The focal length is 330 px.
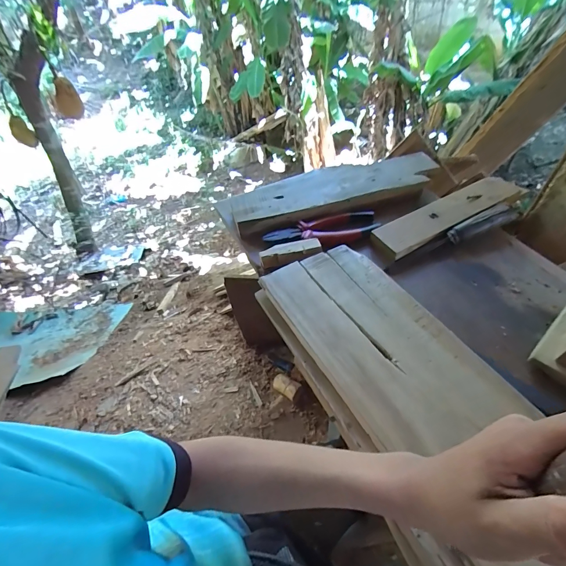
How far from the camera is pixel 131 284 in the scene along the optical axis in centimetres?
262.0

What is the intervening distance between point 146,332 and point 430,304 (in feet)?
4.701

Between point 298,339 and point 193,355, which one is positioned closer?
point 298,339

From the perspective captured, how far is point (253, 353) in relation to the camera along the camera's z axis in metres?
1.286

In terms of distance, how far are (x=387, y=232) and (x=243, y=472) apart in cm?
37.5

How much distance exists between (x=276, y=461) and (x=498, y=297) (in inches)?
14.49

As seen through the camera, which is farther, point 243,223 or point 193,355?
point 193,355

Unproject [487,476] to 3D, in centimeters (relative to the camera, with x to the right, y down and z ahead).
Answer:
(9.7, 9.2, 15.8)

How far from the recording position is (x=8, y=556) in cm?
14.5

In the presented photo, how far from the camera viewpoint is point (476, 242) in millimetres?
503

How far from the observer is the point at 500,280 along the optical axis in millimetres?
458

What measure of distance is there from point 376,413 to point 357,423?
0.023 m

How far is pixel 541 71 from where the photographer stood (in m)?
0.636

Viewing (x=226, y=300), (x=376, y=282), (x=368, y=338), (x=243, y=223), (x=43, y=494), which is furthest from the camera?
(x=226, y=300)

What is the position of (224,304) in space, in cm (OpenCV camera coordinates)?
(-28.0, 10.4, 159.7)

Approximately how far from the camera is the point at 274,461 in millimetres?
253

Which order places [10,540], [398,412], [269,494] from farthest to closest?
1. [398,412]
2. [269,494]
3. [10,540]

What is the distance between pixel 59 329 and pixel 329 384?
194.5 cm

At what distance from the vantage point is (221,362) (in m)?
1.296

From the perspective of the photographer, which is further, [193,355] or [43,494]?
[193,355]

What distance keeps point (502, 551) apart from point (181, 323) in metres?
1.528

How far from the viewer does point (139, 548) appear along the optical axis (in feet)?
0.776

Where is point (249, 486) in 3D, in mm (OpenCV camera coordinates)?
(-26, 155, 254)
